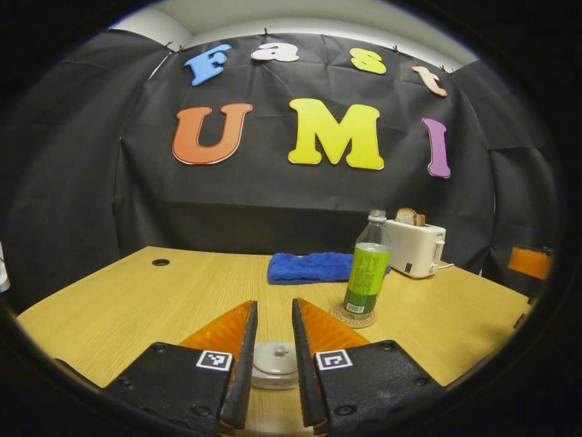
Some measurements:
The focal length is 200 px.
Taking depth into account, what's the distance between the surface at [392, 277] and the surface at [244, 352]? I need it in cm. A rough figure will do. About 50 cm
Please identify which of the surface at [405, 99] and the surface at [388, 242] is nearest the camera. The surface at [388, 242]
The surface at [244, 352] and the surface at [349, 306]: which of them is farther from the lens? The surface at [349, 306]
